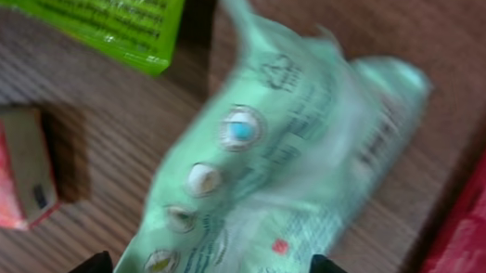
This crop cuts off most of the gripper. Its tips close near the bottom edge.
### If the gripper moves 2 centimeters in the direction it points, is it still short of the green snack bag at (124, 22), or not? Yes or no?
Yes.

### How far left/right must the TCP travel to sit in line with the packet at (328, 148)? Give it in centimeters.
Right by 4.2 centimeters.

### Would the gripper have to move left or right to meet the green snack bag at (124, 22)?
Left.

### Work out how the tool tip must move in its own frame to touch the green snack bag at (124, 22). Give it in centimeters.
Left by 3.0 centimeters, then up by 7.0 centimeters, then forward by 4.4 centimeters.

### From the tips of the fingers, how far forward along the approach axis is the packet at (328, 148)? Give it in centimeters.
Approximately 2.7 centimeters.

